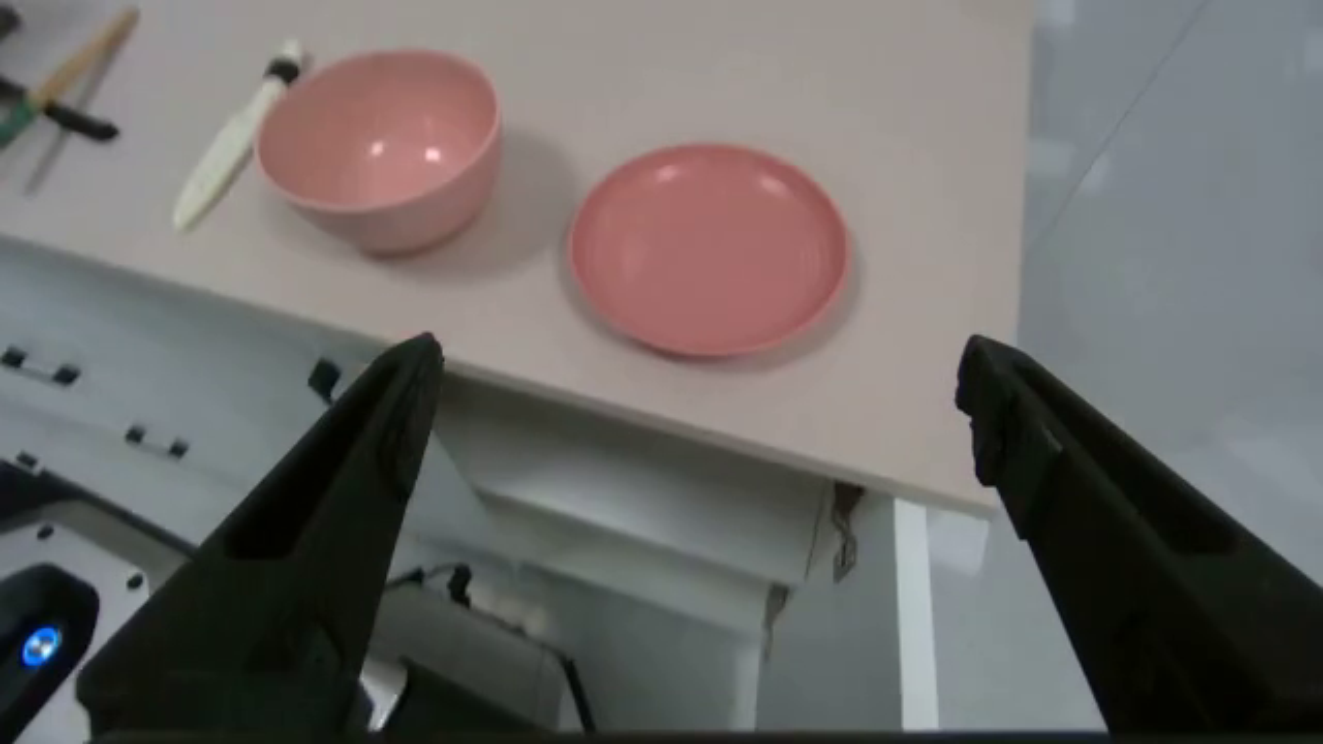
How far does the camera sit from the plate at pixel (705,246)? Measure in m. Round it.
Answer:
roughly 0.44 metres
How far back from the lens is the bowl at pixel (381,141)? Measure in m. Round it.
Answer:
roughly 0.46 metres
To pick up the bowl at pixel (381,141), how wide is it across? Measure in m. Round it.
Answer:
roughly 0.15 metres
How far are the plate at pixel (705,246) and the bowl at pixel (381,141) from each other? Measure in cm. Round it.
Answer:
roughly 23 centimetres
